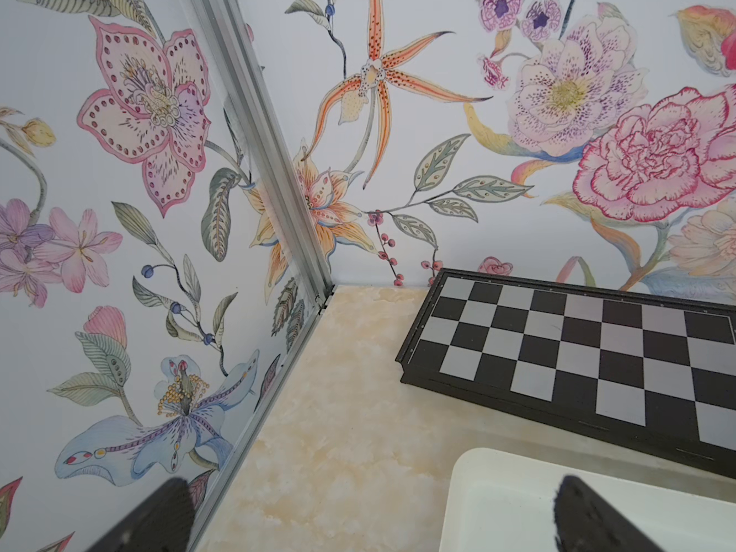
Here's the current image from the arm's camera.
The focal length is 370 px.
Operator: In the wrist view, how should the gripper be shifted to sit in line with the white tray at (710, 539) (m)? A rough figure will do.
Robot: Centering the claw on the white tray at (710, 539) means moving it 0.25m right and 0.19m down.
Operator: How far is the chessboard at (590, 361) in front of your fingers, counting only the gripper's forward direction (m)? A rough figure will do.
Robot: Moving straight along its axis, the tool tip reaches the level of the chessboard at (590, 361) after 0.23m.
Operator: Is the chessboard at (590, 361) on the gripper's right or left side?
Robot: To reach the chessboard at (590, 361), the hand has to go right.
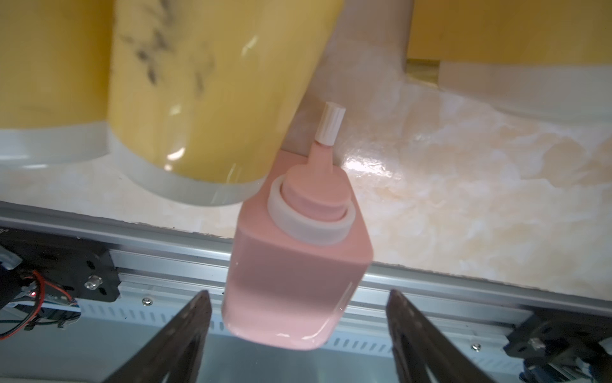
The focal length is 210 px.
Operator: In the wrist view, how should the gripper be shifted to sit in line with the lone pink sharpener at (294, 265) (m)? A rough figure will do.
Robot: Centering the claw on the lone pink sharpener at (294, 265) means moving it 0.00m left and 0.03m up.
